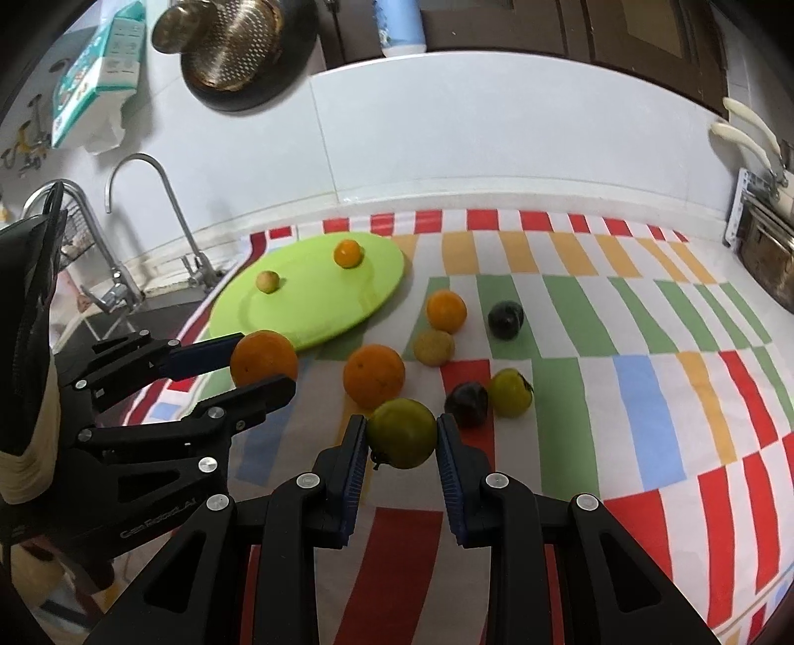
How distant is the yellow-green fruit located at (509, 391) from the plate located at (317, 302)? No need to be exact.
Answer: 204mm
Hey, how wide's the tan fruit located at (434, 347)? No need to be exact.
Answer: 30mm
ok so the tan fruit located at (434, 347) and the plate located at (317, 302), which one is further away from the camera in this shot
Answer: The plate
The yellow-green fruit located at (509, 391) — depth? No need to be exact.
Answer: 169mm
